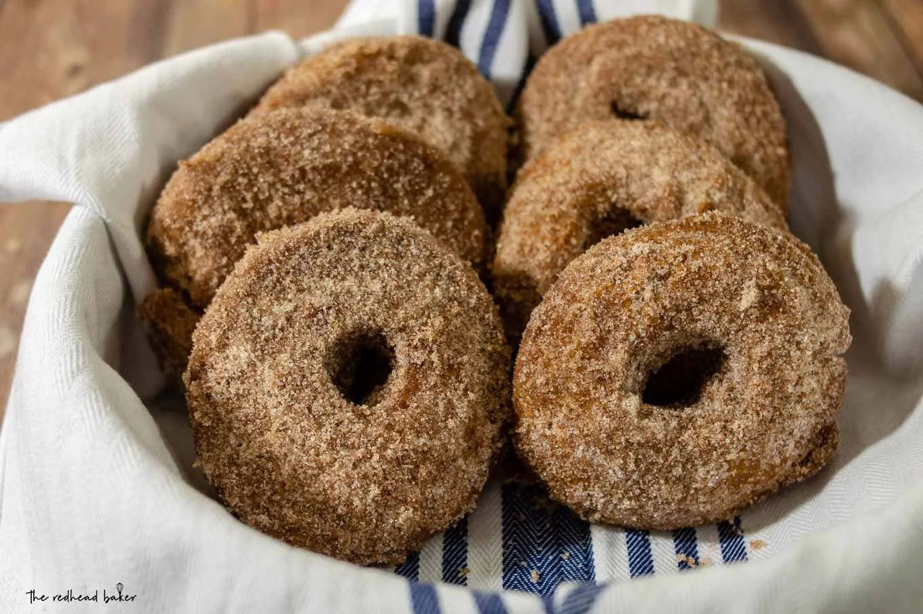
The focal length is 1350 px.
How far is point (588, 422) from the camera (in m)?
0.321
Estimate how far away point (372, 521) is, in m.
0.318
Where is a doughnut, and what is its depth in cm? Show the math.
Position in the image: (351, 386)
Opposite edges: (343, 557), (356, 211)
Apparent size = √((356 - 343)² + (557 - 211)²) = 346 px
Real size ≈ 8.4 cm
Depth = focal length × real size / apparent size = 1350 × 8.4 / 346 = 32.8 cm
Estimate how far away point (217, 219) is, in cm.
35.3
